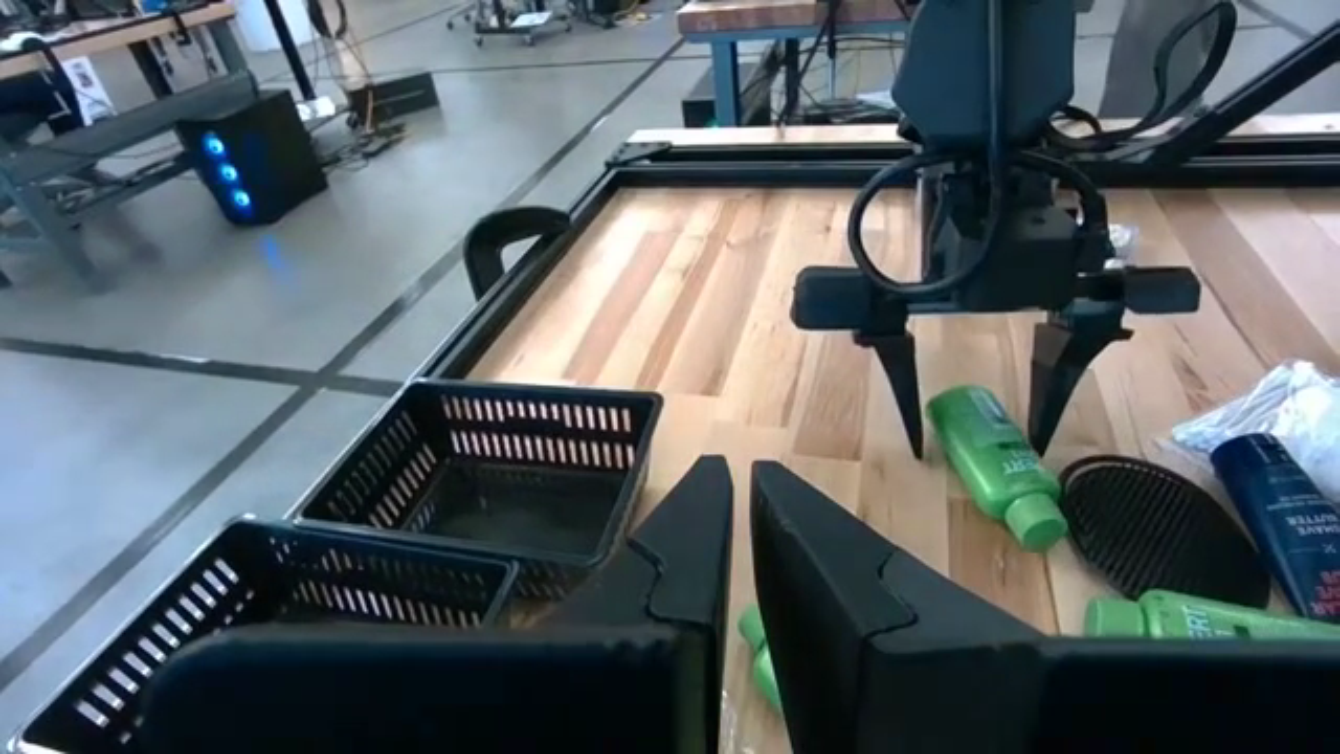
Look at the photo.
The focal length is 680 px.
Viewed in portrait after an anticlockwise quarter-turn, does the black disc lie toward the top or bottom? top
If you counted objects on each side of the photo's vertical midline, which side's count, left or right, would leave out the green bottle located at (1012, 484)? left
